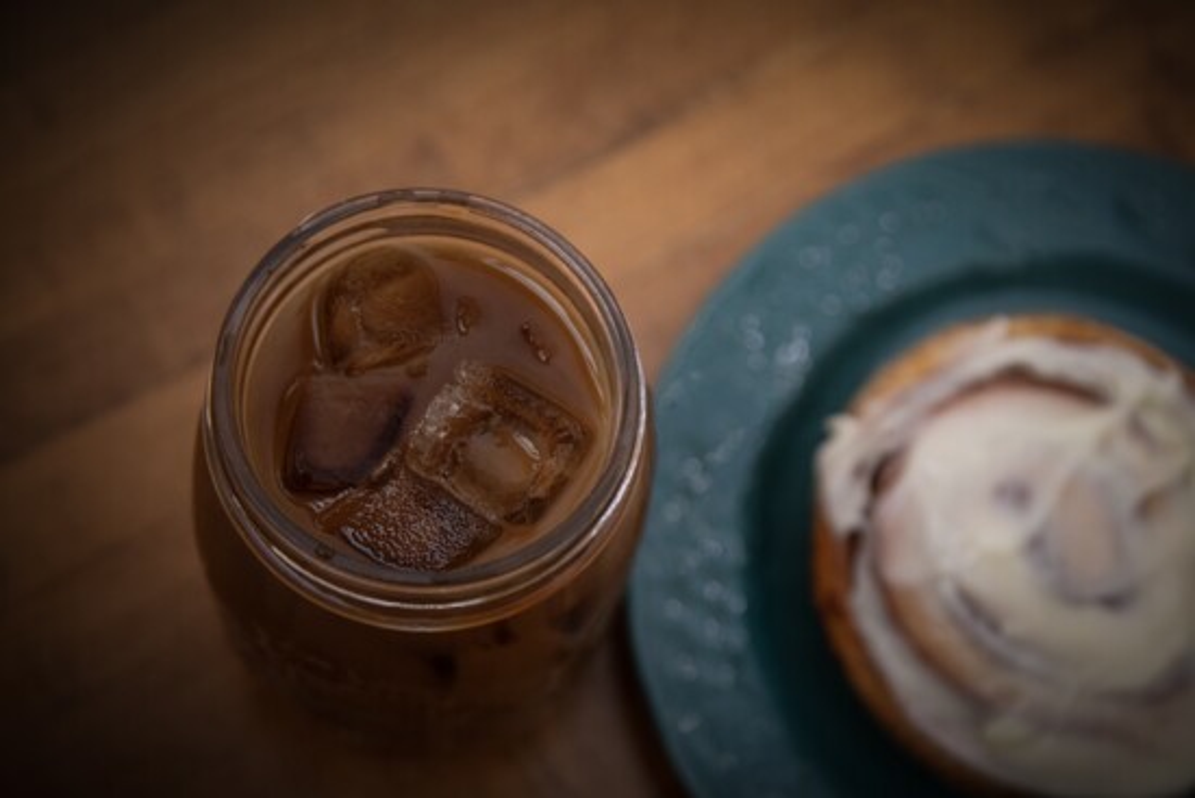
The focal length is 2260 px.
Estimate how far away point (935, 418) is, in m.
0.474
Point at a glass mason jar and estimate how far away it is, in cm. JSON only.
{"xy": [385, 607], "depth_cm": 36.7}
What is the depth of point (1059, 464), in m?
0.468
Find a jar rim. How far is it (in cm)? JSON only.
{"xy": [385, 579], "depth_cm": 36.0}
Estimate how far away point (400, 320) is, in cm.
38.5
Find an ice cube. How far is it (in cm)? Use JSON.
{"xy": [496, 444], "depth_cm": 38.3}
